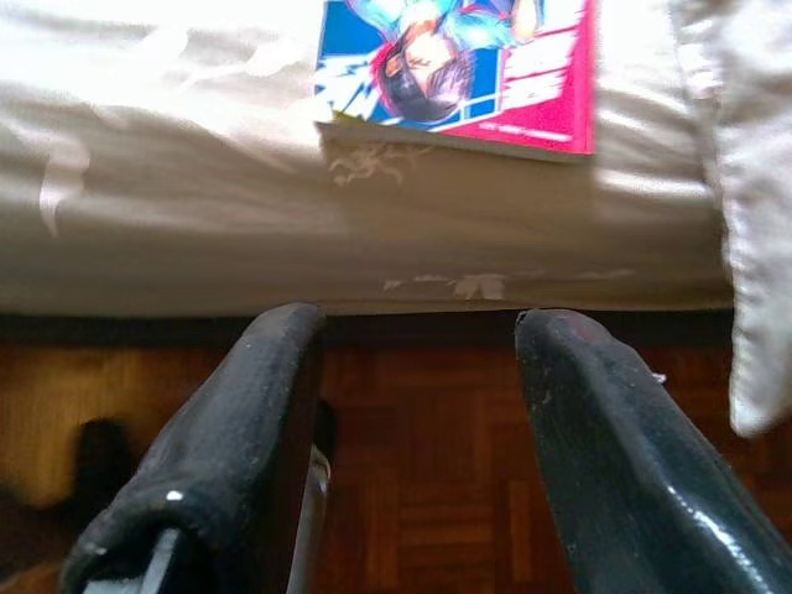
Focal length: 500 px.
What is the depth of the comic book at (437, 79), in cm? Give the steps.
Actual size ≈ 14.1 cm
Opposite edges: (314, 79), (590, 79)
Apparent size = 590 - 314 = 276 px
Distance from the camera = focal length · actual size / apparent size = 500 · 14.1 / 276 = 25.5 cm
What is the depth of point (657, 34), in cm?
25.6
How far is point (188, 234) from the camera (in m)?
0.268
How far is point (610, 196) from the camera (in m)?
0.259
